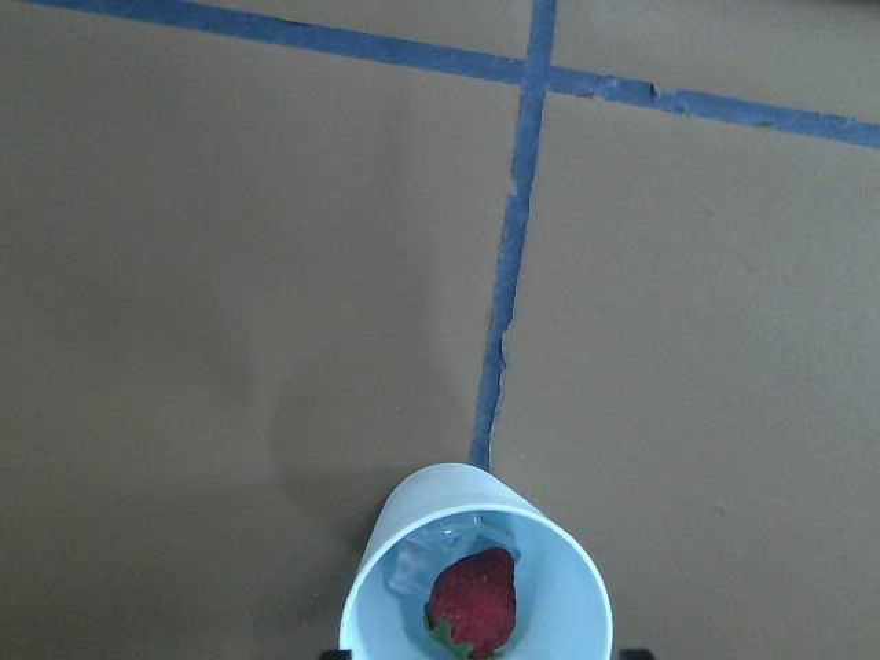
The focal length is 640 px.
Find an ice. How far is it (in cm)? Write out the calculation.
Pixel: (447, 539)
Edge pixels: (388, 580), (502, 528)
Apparent span = √((502 − 388)² + (580 − 528)²) = 125 px
True span ≈ 4.8 cm
Distance from the camera = focal length × true span ÷ apparent span = 640 × 4.8 ÷ 125 = 24.6 cm
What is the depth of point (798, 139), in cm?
26.2
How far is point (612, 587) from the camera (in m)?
0.268
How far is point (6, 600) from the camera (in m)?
0.244
